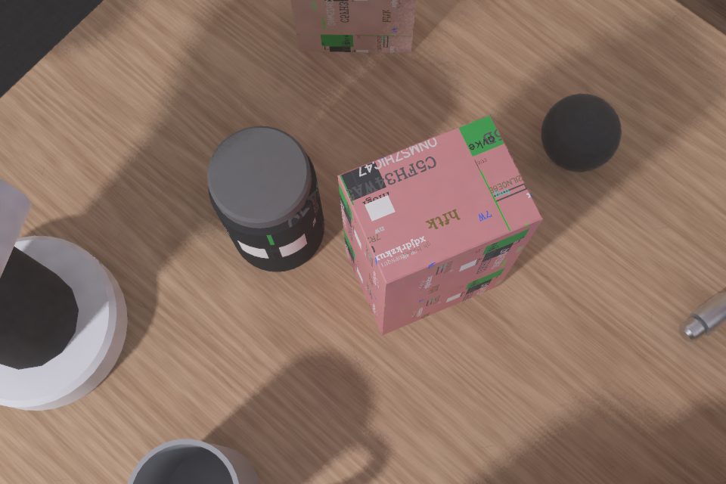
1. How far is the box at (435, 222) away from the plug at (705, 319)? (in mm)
Approx. 246mm
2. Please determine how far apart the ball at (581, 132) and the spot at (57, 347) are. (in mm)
Approx. 383mm
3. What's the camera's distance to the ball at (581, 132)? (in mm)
Approx. 591mm
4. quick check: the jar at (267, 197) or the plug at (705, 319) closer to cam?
The jar
